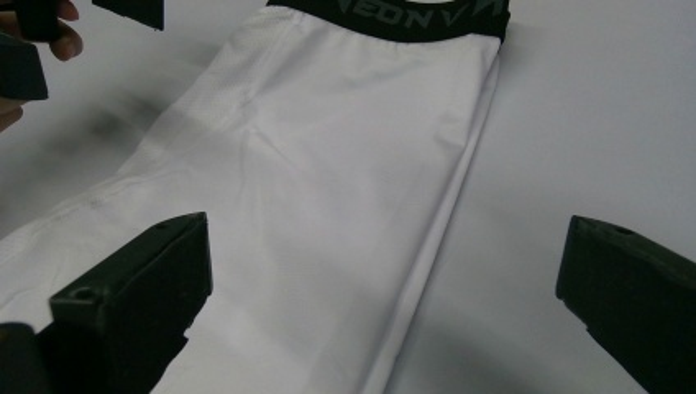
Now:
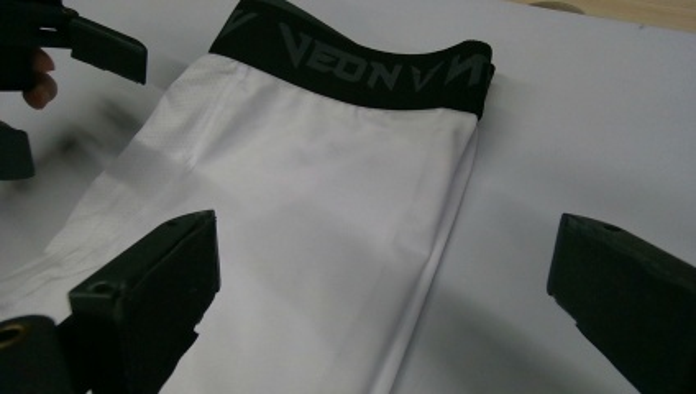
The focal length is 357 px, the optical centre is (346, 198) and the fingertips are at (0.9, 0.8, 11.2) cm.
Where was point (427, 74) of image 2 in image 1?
[456, 13]
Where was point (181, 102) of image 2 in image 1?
[243, 43]
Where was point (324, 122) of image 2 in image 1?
[367, 56]
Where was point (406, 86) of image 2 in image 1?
[438, 24]
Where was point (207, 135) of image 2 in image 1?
[266, 70]
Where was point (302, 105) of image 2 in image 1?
[349, 44]
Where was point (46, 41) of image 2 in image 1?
out of view
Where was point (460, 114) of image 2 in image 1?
[486, 38]
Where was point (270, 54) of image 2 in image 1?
[321, 3]
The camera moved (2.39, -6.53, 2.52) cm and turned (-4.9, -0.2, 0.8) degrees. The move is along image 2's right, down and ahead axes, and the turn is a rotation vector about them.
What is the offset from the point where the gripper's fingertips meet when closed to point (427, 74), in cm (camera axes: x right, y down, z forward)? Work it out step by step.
Match in image 1: (456, 13)
Lens distortion: small
With the camera's turn undone = (456, 13) rotated by (4.9, 0.2, -0.8) degrees = (460, -30)
Parallax in y = -30 - 74 = -104 px
Pixels from centre = -30 - 198 = -228 px
Depth = (focal length · move down - pixels from centre · move ahead) / parallax = (357 · (-6.53) - (-228) · 2.52) / (-104) = (-2331.21 - (-574.56)) / (-104) = -1756.65 / (-104) = 16.9 cm
Right of the camera = (x - centre x) · depth / focal length = (427 - 346) · 16.9 / 357 = 3.8 cm
Down from the camera = (y - centre y) · depth / focal length = (74 - 198) · 16.9 / 357 = -5.9 cm
Offset = (right, down, depth) - fingertips = (3.8, -5.9, 16.9) - (0.9, 0.8, 11.2) = (2.9, -6.7, 5.7) cm
Between the fingers? no
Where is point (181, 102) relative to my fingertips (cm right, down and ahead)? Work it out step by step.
Match in image 1: (243, 43)
Lens distortion: small
With the camera's turn undone = (243, 43) rotated by (4.9, 0.2, -0.8) degrees = (238, 7)
Parallax in y = 7 - 102 = -95 px
Pixels from centre = 7 - 198 = -191 px
Depth = (focal length · move down - pixels from centre · move ahead) / parallax = (357 · (-6.53) - (-191) · 2.52) / (-95) = (-2331.21 - (-481.32)) / (-95) = -1849.89 / (-95) = 19.5 cm
Right of the camera = (x - centre x) · depth / focal length = (181 - 346) · 19.5 / 357 = -9.0 cm
Down from the camera = (y - centre y) · depth / focal length = (102 - 198) · 19.5 / 357 = -5.2 cm
Offset = (right, down, depth) - fingertips = (-9.0, -5.2, 19.5) - (0.9, 0.8, 11.2) = (-9.9, -6.0, 8.3) cm
Between the fingers? no
